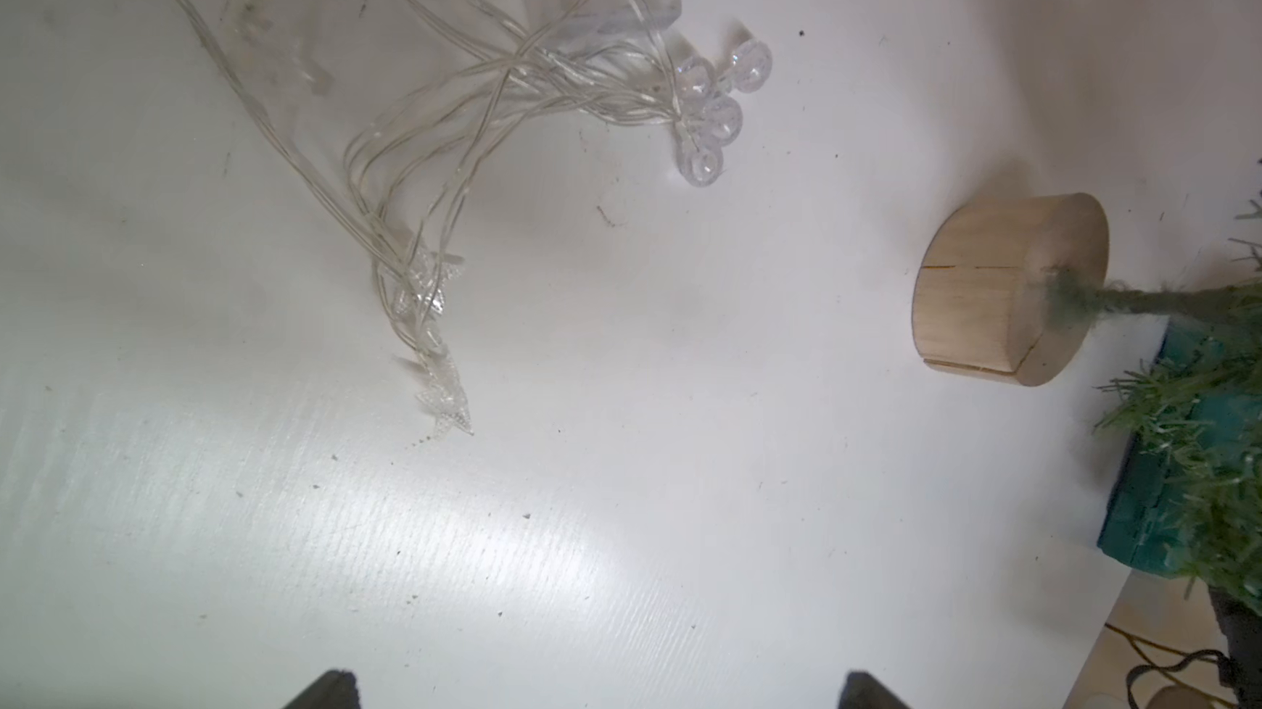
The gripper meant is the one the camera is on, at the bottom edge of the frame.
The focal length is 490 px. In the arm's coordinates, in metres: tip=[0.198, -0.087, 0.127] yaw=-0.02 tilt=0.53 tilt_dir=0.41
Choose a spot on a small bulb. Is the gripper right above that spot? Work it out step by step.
Small bulb: at (753, 60)
Going straight down, the gripper lands at: (464, 489)
Offset right in the image ~ 0.129 m
Offset up in the image ~ 0.158 m
Image right, in the arm's axes = (cos(yaw), sin(yaw)) = (cos(-0.02), sin(-0.02)) = (1.000, -0.020)
Image up, in the arm's axes = (-sin(yaw), cos(yaw)) = (0.020, 1.000)
Move = offset right * image right + offset up * image up = 0.129 * (1.000, -0.020) + 0.158 * (0.020, 1.000) = (0.132, 0.155) m
Goal = tip + move = (0.198, -0.087) + (0.132, 0.155) = (0.330, 0.068) m
Length of the move = sqrt(0.132**2 + 0.155**2) = 0.204 m
Lined up (within 0.02 m)? 0.204 >= 0.02, so no
